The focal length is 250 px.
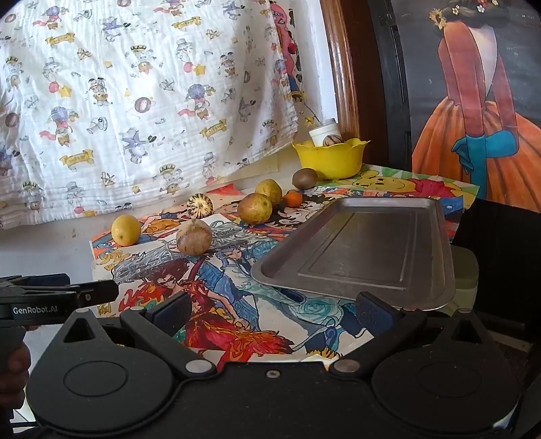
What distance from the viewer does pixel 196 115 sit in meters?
0.487

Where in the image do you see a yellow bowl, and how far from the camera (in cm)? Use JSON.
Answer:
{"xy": [330, 158], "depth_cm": 59.6}

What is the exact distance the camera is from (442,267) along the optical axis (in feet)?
0.685

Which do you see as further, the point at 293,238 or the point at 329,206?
the point at 329,206

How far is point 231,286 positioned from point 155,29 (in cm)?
56.0

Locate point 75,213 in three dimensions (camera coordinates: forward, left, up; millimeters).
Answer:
(393, 396, 38)

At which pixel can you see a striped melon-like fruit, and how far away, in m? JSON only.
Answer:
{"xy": [200, 206], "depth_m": 0.450}

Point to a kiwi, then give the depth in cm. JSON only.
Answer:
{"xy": [304, 178], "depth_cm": 58.3}

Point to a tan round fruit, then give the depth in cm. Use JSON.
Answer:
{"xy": [193, 239], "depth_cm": 31.3}

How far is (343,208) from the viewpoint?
445 mm

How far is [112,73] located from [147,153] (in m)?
0.199

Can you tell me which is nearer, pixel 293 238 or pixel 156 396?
pixel 156 396

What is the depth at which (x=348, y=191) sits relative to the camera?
1.719ft

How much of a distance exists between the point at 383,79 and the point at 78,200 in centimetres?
101.8

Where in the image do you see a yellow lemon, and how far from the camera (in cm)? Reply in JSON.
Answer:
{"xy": [126, 229], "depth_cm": 37.3}

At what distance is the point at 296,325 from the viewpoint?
19.7cm

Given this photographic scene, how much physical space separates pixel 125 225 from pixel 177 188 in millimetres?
169

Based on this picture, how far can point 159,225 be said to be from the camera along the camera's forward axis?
0.469 m

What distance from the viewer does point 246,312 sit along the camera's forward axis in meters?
0.220

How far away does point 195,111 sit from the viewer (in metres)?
0.484

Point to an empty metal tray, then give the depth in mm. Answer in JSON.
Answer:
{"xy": [362, 250], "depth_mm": 295}

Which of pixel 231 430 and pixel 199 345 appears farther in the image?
pixel 199 345

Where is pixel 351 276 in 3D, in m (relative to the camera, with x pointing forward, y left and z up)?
(0.248, -0.080, -0.045)
